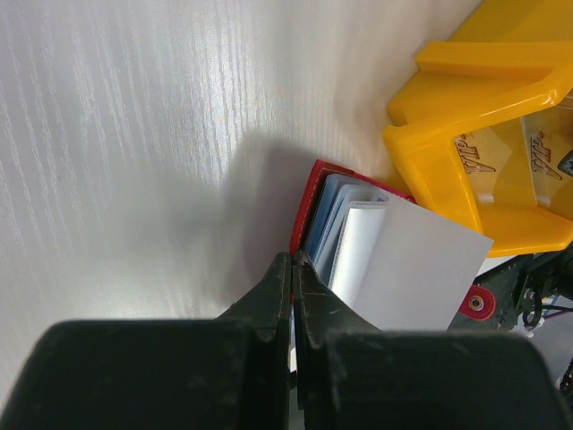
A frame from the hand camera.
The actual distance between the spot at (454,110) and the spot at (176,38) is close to 11.4 cm.
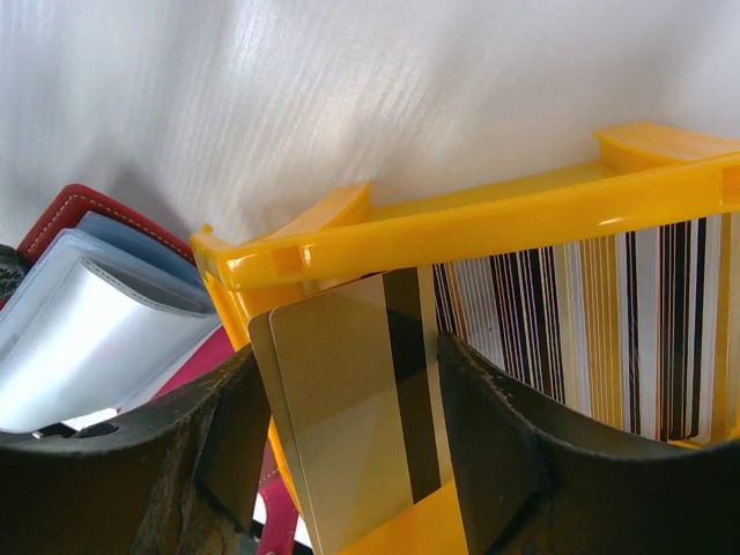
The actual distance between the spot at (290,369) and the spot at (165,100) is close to 12.0 cm.
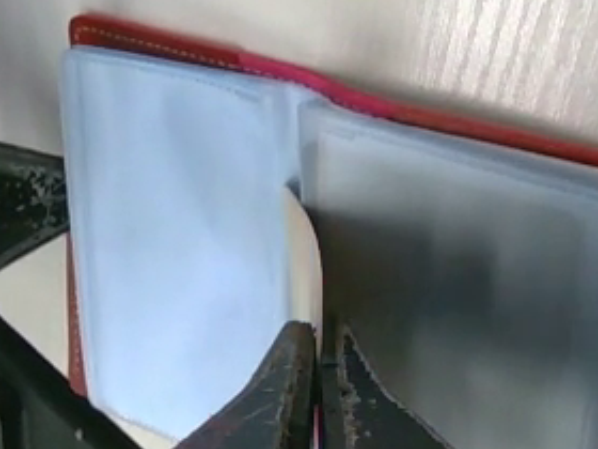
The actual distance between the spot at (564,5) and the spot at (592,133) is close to 2.0 cm.
